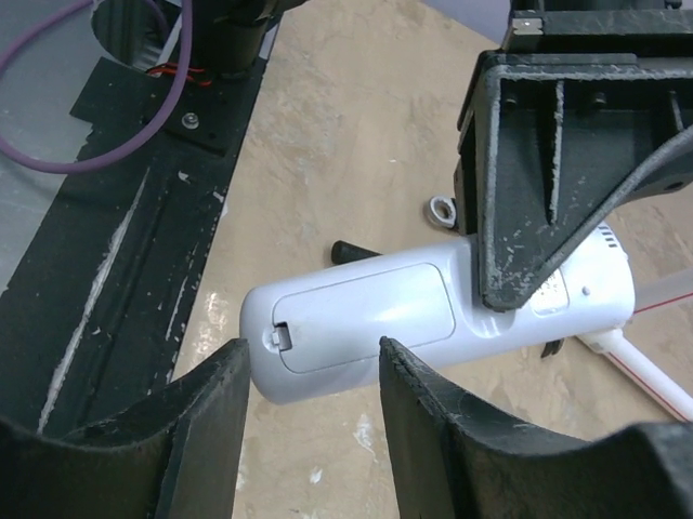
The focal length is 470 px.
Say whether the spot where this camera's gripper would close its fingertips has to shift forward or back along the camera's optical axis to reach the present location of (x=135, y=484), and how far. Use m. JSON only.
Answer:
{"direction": "back", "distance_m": 0.094}

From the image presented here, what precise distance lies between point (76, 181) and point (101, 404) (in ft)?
0.508

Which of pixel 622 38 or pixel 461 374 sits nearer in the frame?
pixel 622 38

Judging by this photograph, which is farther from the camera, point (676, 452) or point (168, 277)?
point (168, 277)

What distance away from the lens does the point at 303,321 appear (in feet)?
0.522

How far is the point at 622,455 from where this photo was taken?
0.037m

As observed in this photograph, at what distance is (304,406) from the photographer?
12.81 inches

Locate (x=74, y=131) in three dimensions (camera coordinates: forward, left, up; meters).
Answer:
(0.330, 0.198, 0.093)

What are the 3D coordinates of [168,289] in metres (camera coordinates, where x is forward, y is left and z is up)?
(0.316, 0.123, -0.020)

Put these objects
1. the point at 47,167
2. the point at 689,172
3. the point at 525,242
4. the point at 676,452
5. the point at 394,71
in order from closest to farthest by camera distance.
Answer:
the point at 676,452
the point at 525,242
the point at 689,172
the point at 47,167
the point at 394,71

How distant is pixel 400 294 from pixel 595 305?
0.066m

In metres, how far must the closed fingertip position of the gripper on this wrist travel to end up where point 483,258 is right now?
0.064

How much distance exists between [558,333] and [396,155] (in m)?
0.333

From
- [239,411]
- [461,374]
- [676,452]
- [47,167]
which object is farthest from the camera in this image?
[461,374]

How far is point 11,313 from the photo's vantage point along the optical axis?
0.873ft

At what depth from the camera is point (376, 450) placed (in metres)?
0.335

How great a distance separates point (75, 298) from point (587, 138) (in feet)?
0.946

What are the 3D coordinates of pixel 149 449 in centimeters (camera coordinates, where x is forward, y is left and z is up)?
(5.9, 2.5, -2.5)

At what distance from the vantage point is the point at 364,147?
0.457 meters

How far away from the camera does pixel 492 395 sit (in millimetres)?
402

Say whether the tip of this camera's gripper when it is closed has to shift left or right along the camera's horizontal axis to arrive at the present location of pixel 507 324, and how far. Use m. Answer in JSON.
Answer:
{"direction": "right", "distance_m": 0.065}

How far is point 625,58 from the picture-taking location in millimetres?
161

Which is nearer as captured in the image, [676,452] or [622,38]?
[676,452]

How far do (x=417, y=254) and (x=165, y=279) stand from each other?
21.2 cm

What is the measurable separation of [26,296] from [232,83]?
0.791ft

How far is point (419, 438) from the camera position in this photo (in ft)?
0.297

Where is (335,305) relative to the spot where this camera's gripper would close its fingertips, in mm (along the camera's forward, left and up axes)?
(13, -6, 12)
